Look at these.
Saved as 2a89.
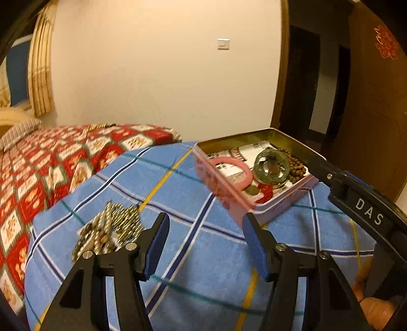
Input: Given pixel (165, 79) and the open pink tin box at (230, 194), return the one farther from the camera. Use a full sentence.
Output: Comparing pixel (165, 79) with the open pink tin box at (230, 194), the object at greater depth is pixel (165, 79).
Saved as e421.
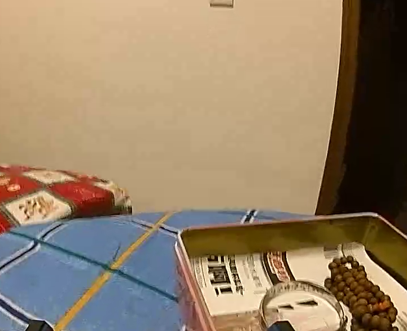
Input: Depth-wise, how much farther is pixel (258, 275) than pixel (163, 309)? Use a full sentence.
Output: Pixel (258, 275) sits deeper in the scene than pixel (163, 309), by 40 mm.
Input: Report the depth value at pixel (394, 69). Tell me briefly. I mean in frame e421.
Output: The camera sees pixel (394, 69) at a depth of 2427 mm.
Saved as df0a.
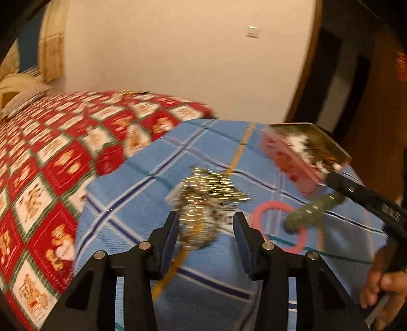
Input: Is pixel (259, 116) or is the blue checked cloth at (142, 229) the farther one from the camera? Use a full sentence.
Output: Between pixel (259, 116) and the blue checked cloth at (142, 229), the greater distance from the camera belongs to pixel (259, 116).
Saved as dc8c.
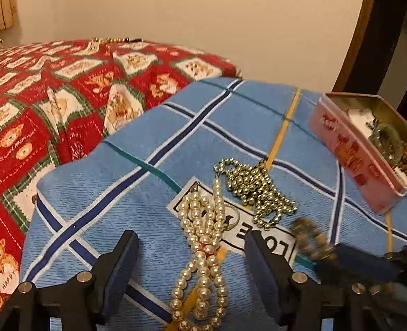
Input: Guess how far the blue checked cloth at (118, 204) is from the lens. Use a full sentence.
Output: The z-distance from the camera to the blue checked cloth at (118, 204) is 123 mm.
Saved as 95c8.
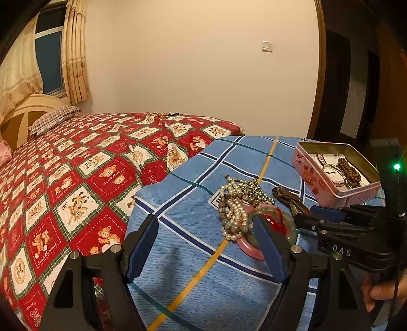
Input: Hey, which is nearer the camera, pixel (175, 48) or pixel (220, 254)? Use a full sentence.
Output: The nearer to the camera, of pixel (175, 48) and pixel (220, 254), is pixel (220, 254).
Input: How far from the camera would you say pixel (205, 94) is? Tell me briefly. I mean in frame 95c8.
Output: The camera depth at pixel (205, 94) is 1295 mm.
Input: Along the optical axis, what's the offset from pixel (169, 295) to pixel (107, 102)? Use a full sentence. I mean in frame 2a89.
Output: Pixel (107, 102) is farther from the camera than pixel (169, 295) by 1230 mm.
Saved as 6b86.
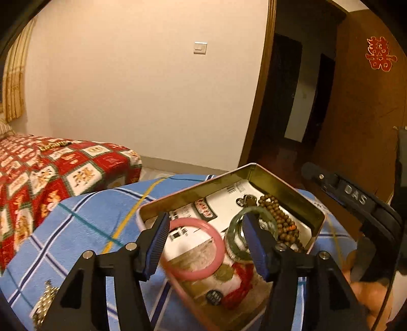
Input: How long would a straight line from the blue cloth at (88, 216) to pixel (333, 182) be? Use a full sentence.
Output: The 3D distance between the blue cloth at (88, 216) and pixel (333, 182) comes to 266 mm.
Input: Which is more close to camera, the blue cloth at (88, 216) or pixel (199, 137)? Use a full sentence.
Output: The nearer to the camera, of the blue cloth at (88, 216) and pixel (199, 137), is the blue cloth at (88, 216).
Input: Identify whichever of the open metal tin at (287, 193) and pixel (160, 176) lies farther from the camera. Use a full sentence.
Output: When the open metal tin at (287, 193) and pixel (160, 176) are compared by camera distance, the farther is pixel (160, 176).
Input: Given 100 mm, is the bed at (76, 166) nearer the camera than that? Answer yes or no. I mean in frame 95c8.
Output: no
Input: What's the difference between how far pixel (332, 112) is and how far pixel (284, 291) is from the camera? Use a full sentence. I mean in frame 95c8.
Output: From the camera, pixel (332, 112) is more distant than pixel (284, 291) by 948 mm.
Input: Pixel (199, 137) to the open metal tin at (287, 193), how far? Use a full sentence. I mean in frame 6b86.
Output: A string stretched from pixel (199, 137) to the open metal tin at (287, 193) would measure 1037 mm.
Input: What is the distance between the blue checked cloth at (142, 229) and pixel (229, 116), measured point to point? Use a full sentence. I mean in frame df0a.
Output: A straight line from the blue checked cloth at (142, 229) to pixel (229, 116) would be 1328 mm long.
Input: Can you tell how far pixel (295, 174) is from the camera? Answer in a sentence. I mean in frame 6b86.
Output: The distance between the camera and pixel (295, 174) comes out to 1739 mm.
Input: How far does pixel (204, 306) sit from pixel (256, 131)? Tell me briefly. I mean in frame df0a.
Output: The distance of pixel (256, 131) from pixel (204, 306) is about 319 mm.
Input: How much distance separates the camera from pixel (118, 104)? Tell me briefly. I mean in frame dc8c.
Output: In camera coordinates, pixel (118, 104) has a depth of 221 mm.
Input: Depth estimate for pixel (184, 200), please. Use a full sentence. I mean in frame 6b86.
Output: Judging by eye, pixel (184, 200) is 191 mm from the camera.
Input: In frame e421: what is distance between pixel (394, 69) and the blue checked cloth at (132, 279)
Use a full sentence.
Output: From pixel (394, 69) to the blue checked cloth at (132, 279) it is 2846 mm.
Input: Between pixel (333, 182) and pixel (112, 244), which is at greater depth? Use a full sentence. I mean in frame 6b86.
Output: Of the pair pixel (333, 182) and pixel (112, 244), the one farther out is pixel (112, 244).
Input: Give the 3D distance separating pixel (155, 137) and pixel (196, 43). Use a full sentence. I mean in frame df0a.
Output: A straight line from pixel (155, 137) to pixel (196, 43) would be 1182 mm long.
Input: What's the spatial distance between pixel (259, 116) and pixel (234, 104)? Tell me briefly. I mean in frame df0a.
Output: Straight-line distance, pixel (259, 116) to pixel (234, 104): 232 mm.
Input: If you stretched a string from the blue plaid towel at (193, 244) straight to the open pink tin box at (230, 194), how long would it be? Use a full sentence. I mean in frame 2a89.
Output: Taking depth into account, the blue plaid towel at (193, 244) and the open pink tin box at (230, 194) are 70 mm apart.
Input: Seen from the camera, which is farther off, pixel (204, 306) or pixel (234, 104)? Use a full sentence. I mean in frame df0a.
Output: Looking at pixel (204, 306) and pixel (234, 104), the one further back is pixel (234, 104).
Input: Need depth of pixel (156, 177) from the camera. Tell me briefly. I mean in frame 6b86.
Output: In camera coordinates, pixel (156, 177) has a depth of 1278 mm.
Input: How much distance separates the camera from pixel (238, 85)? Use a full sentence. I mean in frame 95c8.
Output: Judging by eye, pixel (238, 85) is 1133 mm from the camera.
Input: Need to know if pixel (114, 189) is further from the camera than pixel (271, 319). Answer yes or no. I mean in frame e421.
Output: yes
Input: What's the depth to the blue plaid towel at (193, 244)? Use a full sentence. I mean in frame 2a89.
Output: Seen from the camera, the blue plaid towel at (193, 244) lies at a depth of 155 mm.
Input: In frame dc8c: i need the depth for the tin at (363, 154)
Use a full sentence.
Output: Looking through the camera, the tin at (363, 154) is about 175 mm away.
